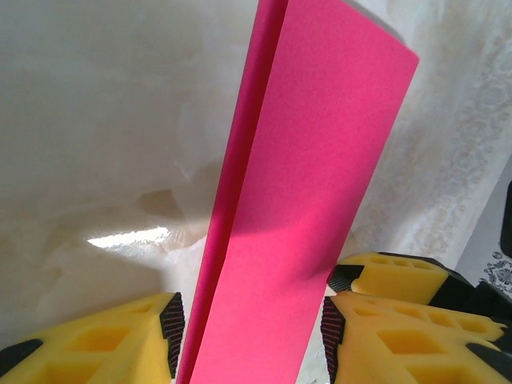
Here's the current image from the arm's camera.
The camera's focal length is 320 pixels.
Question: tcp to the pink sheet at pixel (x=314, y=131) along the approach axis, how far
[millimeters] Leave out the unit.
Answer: 43

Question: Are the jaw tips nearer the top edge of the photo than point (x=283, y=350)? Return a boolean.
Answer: True

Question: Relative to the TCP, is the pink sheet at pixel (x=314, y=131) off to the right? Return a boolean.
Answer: True

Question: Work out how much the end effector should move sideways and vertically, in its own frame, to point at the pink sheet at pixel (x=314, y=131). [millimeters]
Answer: right by 22; up by 43

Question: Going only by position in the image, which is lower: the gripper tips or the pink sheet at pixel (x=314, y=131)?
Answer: The gripper tips

